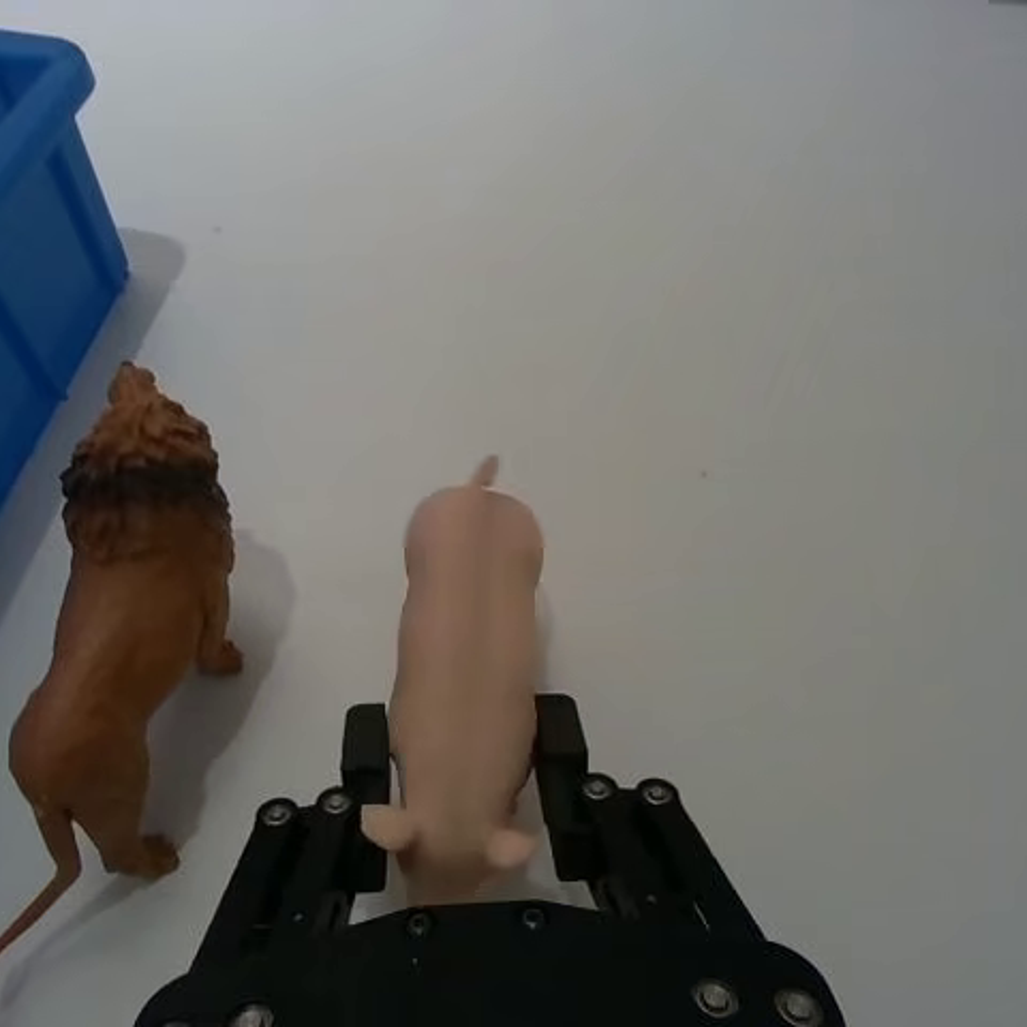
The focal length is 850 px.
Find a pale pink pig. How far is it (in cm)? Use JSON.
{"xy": [463, 621], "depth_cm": 16.4}
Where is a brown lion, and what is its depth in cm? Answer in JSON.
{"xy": [144, 621], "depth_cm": 16.0}
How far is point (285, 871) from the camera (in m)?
0.139
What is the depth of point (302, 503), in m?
0.235
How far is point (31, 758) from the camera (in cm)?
14.9
